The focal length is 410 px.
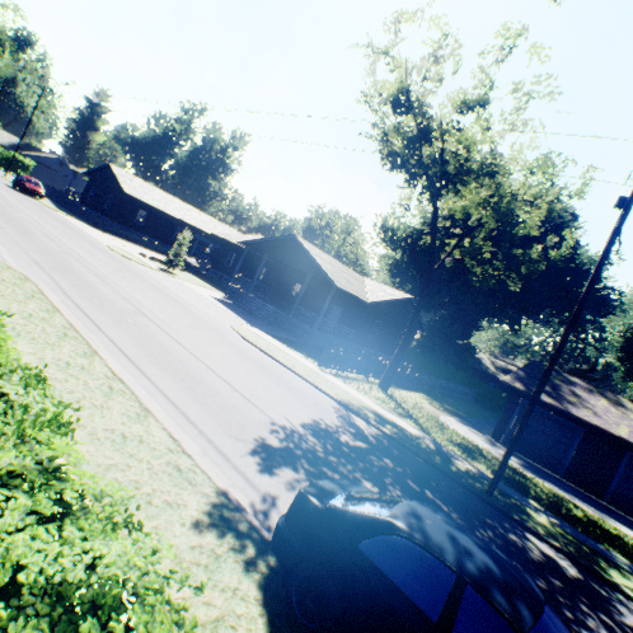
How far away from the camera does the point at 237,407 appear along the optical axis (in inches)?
413

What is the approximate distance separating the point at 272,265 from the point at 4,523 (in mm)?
37182

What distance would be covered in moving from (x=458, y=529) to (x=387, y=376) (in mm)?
18808

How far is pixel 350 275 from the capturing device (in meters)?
34.1

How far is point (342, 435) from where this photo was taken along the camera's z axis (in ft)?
40.0

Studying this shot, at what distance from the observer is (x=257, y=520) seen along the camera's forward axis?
6116 millimetres

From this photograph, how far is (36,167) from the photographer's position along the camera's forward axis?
71776 mm

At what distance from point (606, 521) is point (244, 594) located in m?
18.3

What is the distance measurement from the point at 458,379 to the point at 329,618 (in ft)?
149

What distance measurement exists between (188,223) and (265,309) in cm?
2358

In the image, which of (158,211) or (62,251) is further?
(158,211)

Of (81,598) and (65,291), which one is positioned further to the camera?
(65,291)

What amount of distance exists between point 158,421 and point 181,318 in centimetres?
1059

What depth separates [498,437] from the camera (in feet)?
80.5

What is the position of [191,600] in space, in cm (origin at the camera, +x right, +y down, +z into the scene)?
(-128, 292, 430)

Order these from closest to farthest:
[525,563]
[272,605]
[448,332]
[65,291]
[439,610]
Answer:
[439,610] → [272,605] → [525,563] → [65,291] → [448,332]

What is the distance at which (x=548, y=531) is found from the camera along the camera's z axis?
466 inches

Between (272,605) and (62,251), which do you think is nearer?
(272,605)

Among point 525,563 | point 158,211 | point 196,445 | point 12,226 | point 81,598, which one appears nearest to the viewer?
point 81,598

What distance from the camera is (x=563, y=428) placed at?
2279cm

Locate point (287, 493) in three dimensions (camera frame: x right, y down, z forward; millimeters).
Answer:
(-511, 3207, 7489)

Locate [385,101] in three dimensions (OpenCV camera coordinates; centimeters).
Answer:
(383, -1188, 2197)

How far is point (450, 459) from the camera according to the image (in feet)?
48.6
